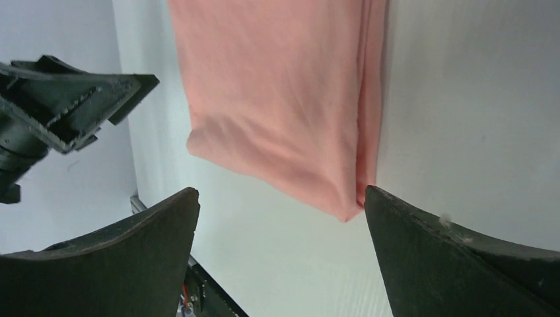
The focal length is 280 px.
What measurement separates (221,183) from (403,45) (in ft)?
0.921

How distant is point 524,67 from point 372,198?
0.099 m

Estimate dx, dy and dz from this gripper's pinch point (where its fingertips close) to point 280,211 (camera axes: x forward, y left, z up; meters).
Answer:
(0.151, 0.001, -0.037)

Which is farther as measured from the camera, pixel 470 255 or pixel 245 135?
pixel 245 135

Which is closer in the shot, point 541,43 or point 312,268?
point 541,43

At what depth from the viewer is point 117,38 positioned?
66.1 centimetres

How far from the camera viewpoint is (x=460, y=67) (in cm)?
15.7

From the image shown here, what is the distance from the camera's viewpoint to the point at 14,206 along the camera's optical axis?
61.8cm

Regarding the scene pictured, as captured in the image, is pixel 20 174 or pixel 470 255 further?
pixel 20 174

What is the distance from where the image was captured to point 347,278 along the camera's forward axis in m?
0.249

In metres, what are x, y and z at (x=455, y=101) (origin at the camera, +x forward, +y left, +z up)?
(0.163, -0.100, 0.034)

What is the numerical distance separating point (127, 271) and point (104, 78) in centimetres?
21.9

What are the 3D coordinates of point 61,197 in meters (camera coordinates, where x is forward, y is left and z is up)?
(0.671, 0.529, -0.089)

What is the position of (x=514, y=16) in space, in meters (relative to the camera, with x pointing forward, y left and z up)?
(0.138, -0.113, 0.070)

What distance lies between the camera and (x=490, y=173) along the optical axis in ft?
0.513

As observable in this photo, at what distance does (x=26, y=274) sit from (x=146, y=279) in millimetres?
46

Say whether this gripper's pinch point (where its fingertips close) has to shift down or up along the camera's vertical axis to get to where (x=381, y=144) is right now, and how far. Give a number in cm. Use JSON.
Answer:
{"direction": "up", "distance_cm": 2.8}

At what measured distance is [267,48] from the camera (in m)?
0.249

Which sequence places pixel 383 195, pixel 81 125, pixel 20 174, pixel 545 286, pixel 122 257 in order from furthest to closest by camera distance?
pixel 20 174, pixel 81 125, pixel 383 195, pixel 122 257, pixel 545 286

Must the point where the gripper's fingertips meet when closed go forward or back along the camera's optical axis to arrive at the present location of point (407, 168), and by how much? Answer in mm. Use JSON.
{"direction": "forward", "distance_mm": 41}

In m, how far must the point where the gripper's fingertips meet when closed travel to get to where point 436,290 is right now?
0.084

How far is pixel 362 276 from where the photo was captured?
236 millimetres

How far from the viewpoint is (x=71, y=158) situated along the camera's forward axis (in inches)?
26.16

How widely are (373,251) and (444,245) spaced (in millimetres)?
158

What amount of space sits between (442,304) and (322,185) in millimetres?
167

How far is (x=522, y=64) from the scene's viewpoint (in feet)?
0.455

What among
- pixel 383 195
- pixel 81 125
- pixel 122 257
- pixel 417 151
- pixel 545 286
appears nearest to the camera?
pixel 545 286
